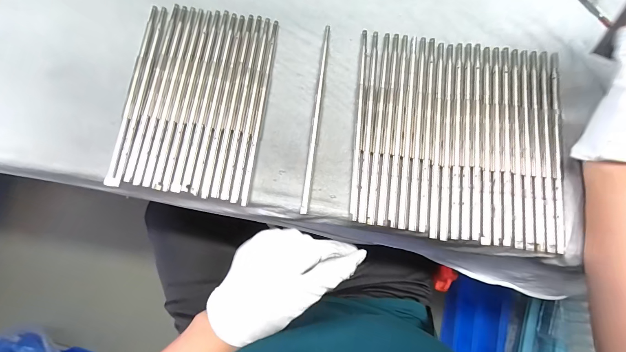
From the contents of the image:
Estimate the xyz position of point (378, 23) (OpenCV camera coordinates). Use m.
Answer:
(0.075, -0.173, 0.338)

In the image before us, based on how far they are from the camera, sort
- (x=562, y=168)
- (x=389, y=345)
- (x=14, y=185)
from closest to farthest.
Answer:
(x=389, y=345), (x=562, y=168), (x=14, y=185)

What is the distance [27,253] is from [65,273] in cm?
16.9

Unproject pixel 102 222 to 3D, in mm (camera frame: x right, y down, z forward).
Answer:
(-906, 201, 1281)

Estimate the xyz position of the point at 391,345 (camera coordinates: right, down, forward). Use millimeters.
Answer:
(56, 121, 211)

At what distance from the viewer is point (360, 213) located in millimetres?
292

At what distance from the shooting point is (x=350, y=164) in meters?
0.308

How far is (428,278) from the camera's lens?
18.30 inches

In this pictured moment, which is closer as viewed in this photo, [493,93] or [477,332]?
[493,93]

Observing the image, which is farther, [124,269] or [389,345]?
[124,269]

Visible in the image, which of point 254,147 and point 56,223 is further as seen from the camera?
point 56,223

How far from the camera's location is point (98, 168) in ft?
1.010

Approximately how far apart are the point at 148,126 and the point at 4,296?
1327mm

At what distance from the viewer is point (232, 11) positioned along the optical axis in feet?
1.122

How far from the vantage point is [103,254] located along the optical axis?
1.317m

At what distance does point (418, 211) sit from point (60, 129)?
1.279 feet

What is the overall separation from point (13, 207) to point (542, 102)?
1465 millimetres

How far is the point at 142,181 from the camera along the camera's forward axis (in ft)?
0.985

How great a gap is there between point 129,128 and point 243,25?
17.0 cm

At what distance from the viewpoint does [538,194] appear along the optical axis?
29.0 centimetres

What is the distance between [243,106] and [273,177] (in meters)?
0.084

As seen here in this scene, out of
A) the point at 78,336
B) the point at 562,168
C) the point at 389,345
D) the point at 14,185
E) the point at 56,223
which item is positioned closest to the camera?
the point at 389,345

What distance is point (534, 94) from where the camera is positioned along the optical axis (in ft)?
1.029
